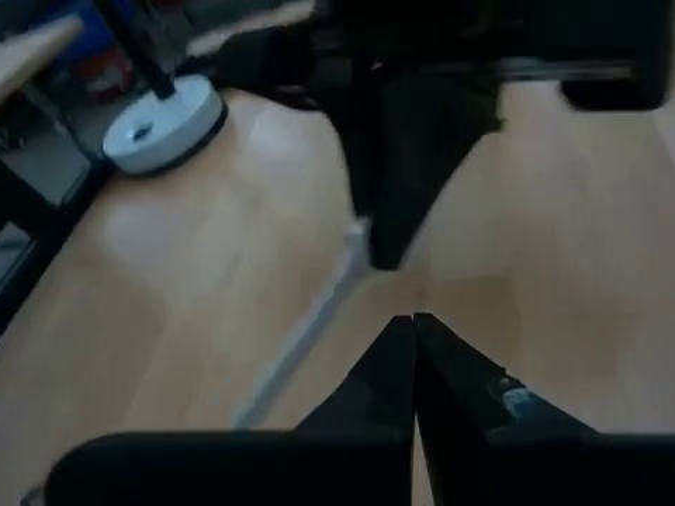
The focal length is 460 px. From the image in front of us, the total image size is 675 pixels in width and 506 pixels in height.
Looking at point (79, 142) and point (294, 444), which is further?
point (79, 142)

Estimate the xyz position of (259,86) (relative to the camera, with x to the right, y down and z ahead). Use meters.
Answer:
(-0.036, -0.078, 0.217)

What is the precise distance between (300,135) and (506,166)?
186 mm

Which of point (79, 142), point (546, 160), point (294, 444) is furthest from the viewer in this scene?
point (79, 142)

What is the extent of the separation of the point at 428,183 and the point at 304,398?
0.123 meters

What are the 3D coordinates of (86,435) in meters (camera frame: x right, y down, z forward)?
(-0.145, 0.106, 0.271)

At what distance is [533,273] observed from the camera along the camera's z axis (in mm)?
221

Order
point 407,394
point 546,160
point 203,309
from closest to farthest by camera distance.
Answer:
point 407,394 → point 546,160 → point 203,309

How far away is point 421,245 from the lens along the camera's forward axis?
0.857 ft

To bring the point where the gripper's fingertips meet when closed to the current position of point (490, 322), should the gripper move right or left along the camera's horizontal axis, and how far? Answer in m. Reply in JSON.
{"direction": "right", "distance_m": 0.056}

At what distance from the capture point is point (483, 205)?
26.1cm

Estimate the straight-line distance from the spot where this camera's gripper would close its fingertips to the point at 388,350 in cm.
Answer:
2.7

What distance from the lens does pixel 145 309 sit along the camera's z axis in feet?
1.062

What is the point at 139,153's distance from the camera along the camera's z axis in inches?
17.08

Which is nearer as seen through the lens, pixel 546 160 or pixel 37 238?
pixel 546 160

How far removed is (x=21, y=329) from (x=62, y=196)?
0.466ft

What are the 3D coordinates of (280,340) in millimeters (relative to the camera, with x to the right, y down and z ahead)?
(-32, 49, 258)

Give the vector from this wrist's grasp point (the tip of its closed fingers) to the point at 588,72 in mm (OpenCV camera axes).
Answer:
(57, -74, 22)

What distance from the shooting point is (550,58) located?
0.439 feet

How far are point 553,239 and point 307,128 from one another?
9.40 inches

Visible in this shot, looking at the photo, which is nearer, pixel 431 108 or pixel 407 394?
pixel 407 394

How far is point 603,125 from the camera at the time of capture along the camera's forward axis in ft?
0.865

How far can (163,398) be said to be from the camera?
26.5cm

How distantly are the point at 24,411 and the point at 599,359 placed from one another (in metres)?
0.341

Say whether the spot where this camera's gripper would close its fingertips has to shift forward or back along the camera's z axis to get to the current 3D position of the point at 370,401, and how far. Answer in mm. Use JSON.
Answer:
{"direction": "back", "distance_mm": 44}

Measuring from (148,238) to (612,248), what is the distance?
33.5cm

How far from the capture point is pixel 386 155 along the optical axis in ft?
0.601
